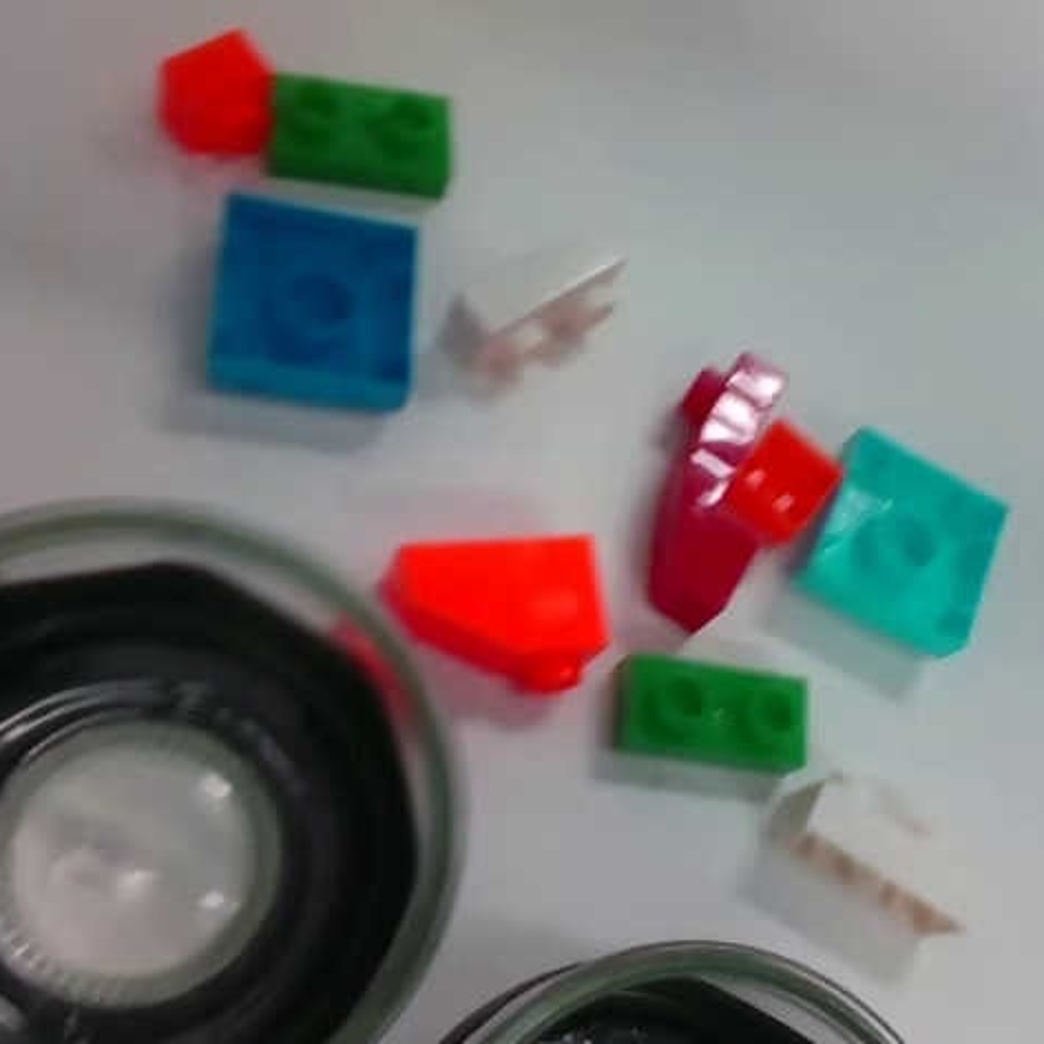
**Question:** How far should the jaws open to grab the green block at <337, 131>, in metres? Answer in JSON.
**Answer:** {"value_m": 0.017}

**Question:** What's the blue block at <312, 304>'s width, in metres? Answer in JSON.
**Answer:** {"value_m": 0.032}

**Question:** Figure out the length of the green block at <337, 131>. I need it in metres. Answer in JSON.
**Answer:** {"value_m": 0.030}

